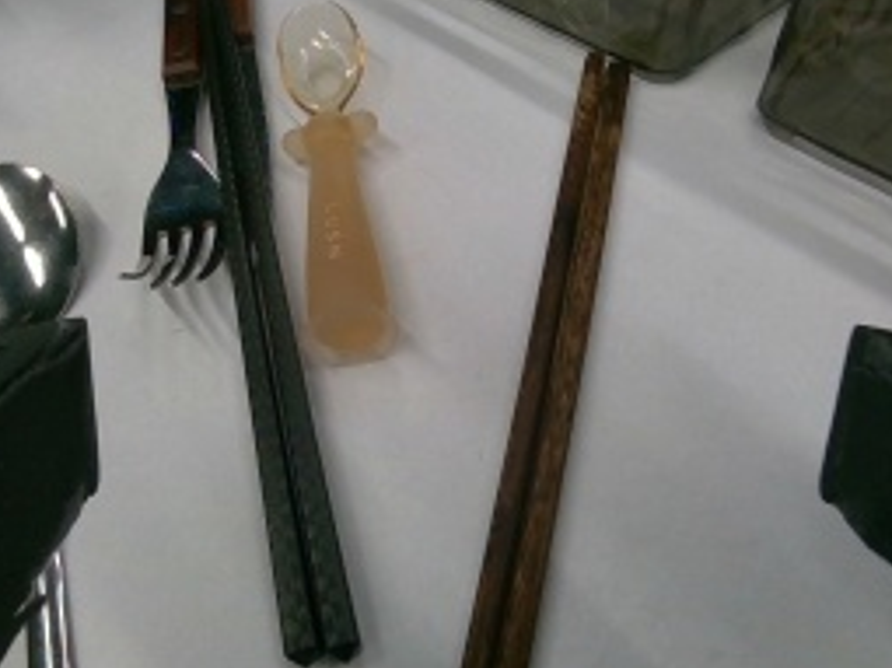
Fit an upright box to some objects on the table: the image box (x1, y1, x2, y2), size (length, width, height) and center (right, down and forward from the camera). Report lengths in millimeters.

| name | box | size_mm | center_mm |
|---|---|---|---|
| beige baby spoon | [276, 0, 395, 364] | [130, 26, 15] | [-30, -48, 203] |

